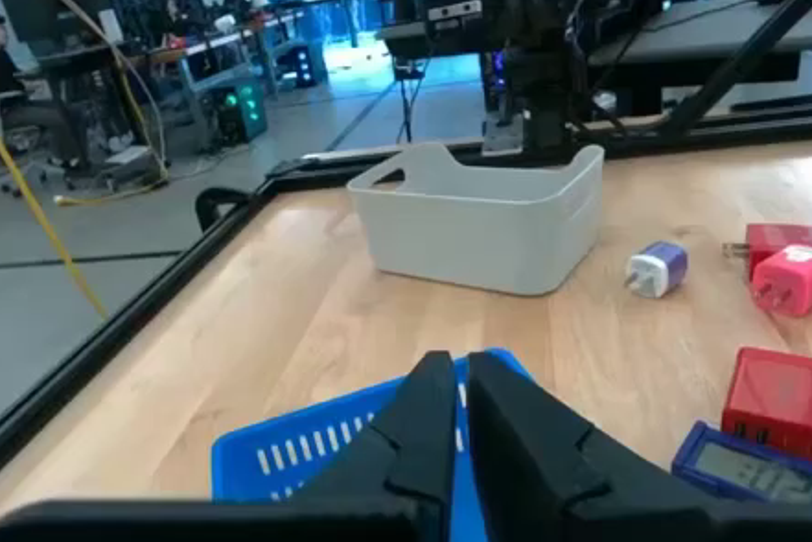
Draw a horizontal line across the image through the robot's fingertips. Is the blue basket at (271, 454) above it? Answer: no
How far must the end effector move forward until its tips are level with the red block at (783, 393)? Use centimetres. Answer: 15.9 cm
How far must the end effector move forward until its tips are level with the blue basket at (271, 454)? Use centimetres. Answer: 14.9 cm
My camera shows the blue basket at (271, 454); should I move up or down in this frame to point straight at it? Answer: down
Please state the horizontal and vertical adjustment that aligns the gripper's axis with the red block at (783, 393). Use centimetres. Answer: right: 17.9 cm, then down: 10.3 cm
